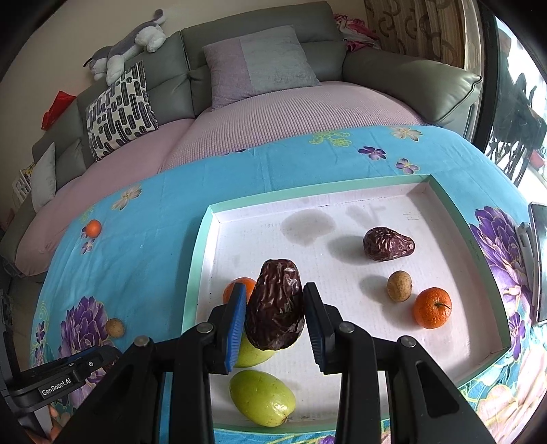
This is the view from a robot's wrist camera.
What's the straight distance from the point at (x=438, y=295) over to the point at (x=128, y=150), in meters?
Best guess: 0.944m.
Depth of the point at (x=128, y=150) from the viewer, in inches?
Somewhere near 24.8in.
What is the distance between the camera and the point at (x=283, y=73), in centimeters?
59.0cm or so.
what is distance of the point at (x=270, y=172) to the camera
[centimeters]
Estimated at 31.9cm.
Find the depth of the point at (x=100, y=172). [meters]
0.581m.
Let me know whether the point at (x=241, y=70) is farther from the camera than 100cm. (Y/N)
N
